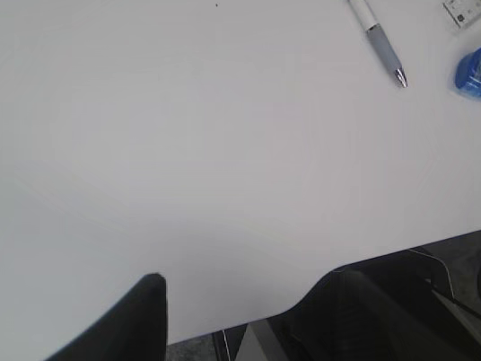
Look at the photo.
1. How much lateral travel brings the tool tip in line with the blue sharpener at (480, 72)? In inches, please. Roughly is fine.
7 inches to the right, roughly.
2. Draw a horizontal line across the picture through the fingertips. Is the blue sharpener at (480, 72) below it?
No.
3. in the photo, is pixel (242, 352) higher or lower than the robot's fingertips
Pixel (242, 352) is lower in the photo.
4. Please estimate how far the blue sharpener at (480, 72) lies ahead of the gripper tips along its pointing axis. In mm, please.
About 270 millimeters, forward only.
